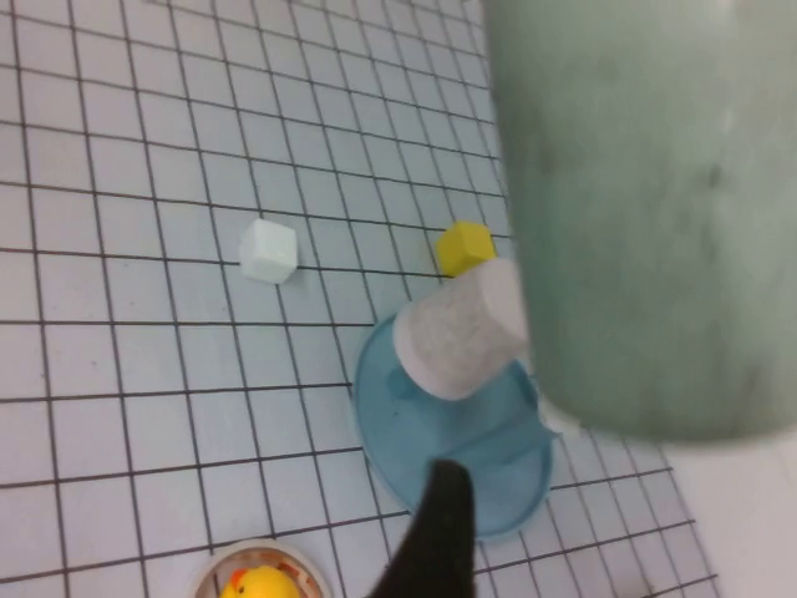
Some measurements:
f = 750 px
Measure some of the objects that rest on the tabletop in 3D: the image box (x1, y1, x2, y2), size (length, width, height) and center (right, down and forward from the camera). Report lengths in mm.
1. white cube: [239, 219, 298, 284]; [38, 35, 26]; [-95, -32, 539] mm

